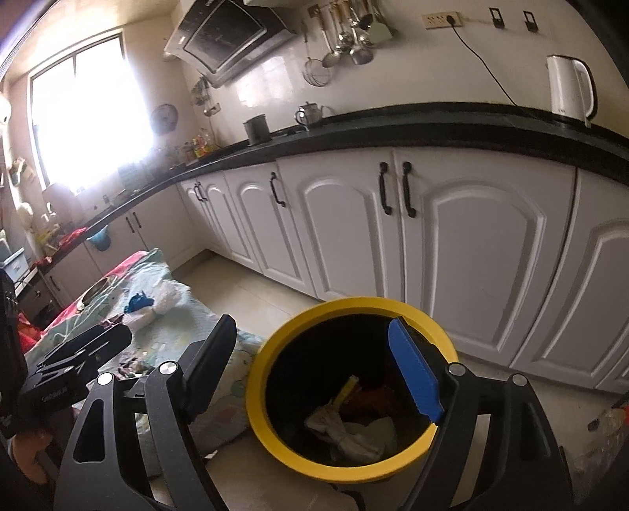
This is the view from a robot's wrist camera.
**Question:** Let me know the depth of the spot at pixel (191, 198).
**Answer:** Approximately 1.46m

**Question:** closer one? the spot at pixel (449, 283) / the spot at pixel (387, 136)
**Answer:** The spot at pixel (387, 136)

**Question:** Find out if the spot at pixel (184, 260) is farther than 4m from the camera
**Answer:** No

